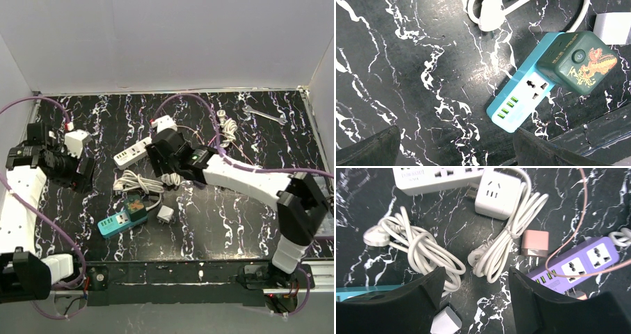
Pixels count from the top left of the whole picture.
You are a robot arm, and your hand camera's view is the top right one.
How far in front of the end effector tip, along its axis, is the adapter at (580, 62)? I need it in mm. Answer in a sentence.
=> The fingertips would come level with the adapter at (580, 62) after a forward move of 90 mm.
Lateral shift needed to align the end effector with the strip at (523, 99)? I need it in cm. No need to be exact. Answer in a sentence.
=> Taken left-right from the claw, the strip at (523, 99) is located 10 cm right.
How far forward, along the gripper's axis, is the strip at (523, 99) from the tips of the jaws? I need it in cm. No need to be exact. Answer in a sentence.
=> Projected onto the approach axis, the distance from the fingertips to the strip at (523, 99) comes to 11 cm.
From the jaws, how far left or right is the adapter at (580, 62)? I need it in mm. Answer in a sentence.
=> For the fingers to line up with the adapter at (580, 62), the hand should shift 135 mm right.
